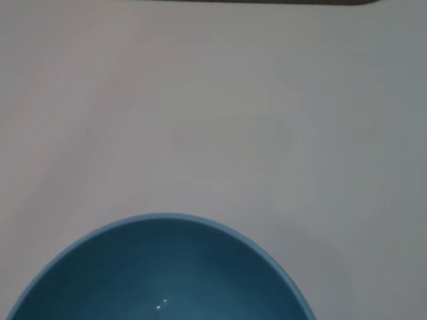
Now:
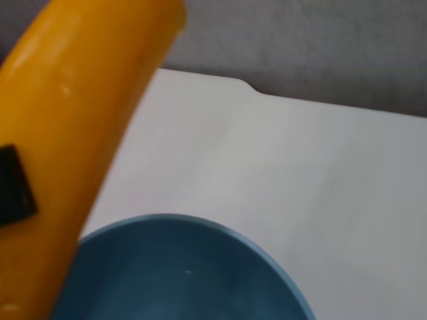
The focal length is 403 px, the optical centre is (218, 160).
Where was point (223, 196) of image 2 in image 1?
[69, 100]
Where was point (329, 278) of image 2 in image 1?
[163, 155]
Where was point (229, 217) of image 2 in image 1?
[74, 118]
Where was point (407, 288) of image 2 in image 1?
[229, 151]
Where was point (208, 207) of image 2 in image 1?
[54, 113]
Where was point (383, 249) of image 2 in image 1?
[212, 123]
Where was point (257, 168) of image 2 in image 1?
[105, 70]
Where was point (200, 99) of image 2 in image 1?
[51, 13]
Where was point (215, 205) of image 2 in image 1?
[61, 110]
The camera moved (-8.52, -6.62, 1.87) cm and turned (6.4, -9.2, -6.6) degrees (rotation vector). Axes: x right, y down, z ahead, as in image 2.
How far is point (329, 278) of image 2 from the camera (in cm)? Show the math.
In image 1: (163, 155)
Lens distortion: small
Without the rotation = (163, 155) rotated by (-6.4, 9.2, 6.6) degrees = (226, 197)
Parallax in x = 226 - 329 = -103 px
Pixels from centre = 226 - 218 = 8 px
Depth = (focal length * move right - pixels from centre * move ahead) / parallax = (403 * (-8.52) - 8 * 1.87) / (-103) = (-3433.56 - 14.96) / (-103) = -3448.52 / (-103) = 33.5 cm
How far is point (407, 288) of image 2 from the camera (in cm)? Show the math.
In image 1: (229, 151)
Lens distortion: small
Without the rotation = (229, 151) rotated by (-6.4, 9.2, 6.6) degrees = (293, 201)
Parallax in x = 293 - 407 = -114 px
Pixels from centre = 293 - 218 = 75 px
Depth = (focal length * move right - pixels from centre * move ahead) / parallax = (403 * (-8.52) - 75 * 1.87) / (-114) = (-3433.56 - 140.25) / (-114) = -3573.81 / (-114) = 31.3 cm
